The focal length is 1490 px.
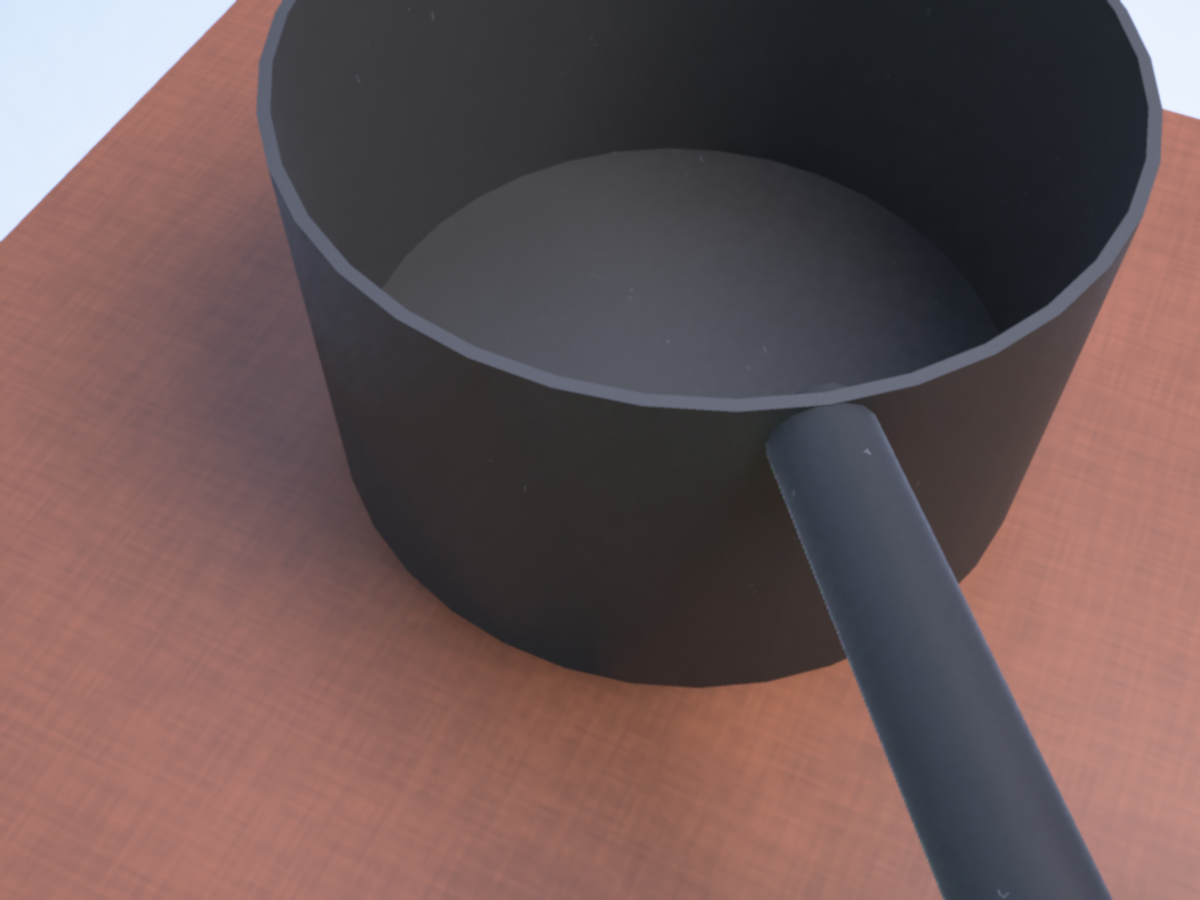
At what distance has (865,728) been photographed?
36.1cm

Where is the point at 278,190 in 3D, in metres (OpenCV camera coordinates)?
(-0.067, -0.054, 0.309)

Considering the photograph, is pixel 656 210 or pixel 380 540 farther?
pixel 656 210

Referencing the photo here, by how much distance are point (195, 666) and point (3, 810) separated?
5.4 cm

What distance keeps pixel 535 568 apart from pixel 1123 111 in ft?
0.560

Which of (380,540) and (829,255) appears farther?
(829,255)

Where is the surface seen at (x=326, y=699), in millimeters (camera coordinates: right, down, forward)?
(-67, 61, 365)

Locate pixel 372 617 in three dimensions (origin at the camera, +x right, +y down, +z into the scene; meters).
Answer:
(-0.058, 0.043, 0.379)

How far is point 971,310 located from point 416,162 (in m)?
0.168

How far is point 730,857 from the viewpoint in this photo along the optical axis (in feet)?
1.121

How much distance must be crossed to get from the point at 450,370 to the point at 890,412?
85 millimetres

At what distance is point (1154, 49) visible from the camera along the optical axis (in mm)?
1757

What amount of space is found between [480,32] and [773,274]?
11.1 centimetres

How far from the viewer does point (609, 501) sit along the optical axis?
0.994 feet

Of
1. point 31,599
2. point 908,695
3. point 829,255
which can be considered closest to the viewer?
point 908,695

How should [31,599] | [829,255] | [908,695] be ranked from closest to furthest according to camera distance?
1. [908,695]
2. [31,599]
3. [829,255]

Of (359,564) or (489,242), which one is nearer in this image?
(359,564)

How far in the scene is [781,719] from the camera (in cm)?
36.3

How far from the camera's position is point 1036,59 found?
380mm

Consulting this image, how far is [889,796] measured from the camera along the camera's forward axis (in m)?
0.351

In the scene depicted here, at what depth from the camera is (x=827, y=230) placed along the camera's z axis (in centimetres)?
45.6

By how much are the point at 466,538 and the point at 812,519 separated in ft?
0.347

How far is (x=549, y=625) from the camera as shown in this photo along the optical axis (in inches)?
13.99
